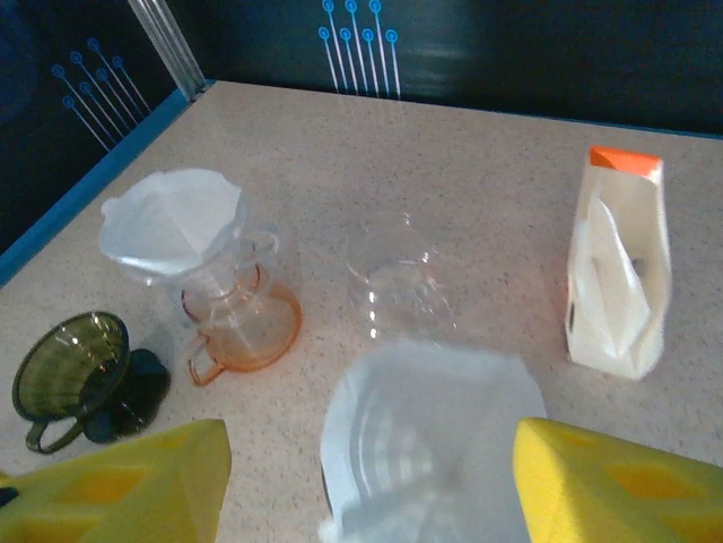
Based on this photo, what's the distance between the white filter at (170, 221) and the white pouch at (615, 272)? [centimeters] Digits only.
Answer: 32.6
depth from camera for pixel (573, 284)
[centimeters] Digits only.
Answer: 34.6
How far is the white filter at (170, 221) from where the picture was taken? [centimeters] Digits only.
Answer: 31.7
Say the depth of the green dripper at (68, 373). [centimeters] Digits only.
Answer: 42.0
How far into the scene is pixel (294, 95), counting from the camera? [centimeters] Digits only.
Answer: 72.4
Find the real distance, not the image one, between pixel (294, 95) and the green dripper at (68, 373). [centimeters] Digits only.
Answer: 52.3
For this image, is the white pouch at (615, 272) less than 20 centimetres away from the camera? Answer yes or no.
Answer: No.
